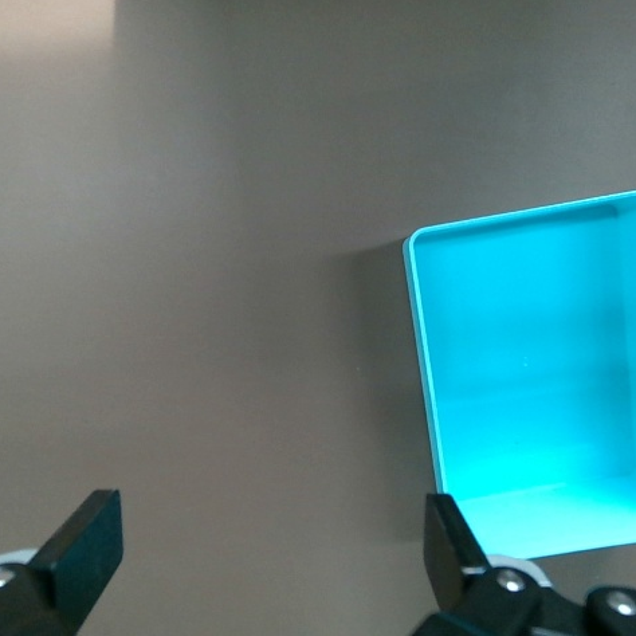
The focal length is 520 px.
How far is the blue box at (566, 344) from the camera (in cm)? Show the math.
Real size ≈ 32.9 cm
Endpoints: (547, 207), (596, 547)
Size in pixels = √((596 - 547)² + (547 - 207)²) = 344 px
Depth = focal length × real size / size in pixels = 520 × 32.9 / 344 = 49.7 cm
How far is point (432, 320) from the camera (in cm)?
55.4
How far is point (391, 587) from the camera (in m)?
0.607
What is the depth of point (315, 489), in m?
0.587
